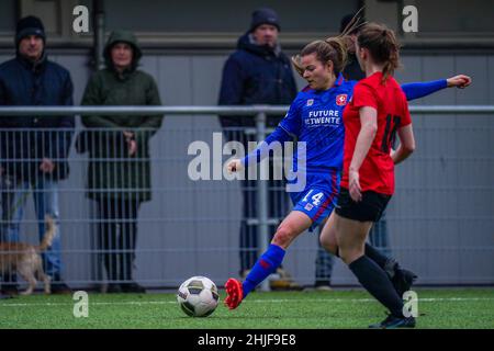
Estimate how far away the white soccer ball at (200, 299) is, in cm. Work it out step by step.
Opposite edges: (176, 296), (219, 296)
Actual size ≈ 27.1 cm
Size in the image = 219 − 176 = 43 px
Focal length ≈ 1330 px
Distance from the camera = focal length × actual size ÷ size in the image = 1330 × 27.1 ÷ 43 = 838.2 cm
